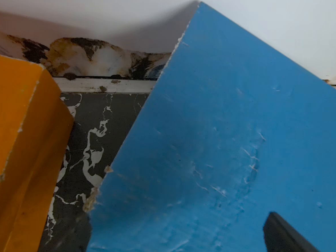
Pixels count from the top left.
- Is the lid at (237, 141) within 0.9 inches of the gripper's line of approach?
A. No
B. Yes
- A
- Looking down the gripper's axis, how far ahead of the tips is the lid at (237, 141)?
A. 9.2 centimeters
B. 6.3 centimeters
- B
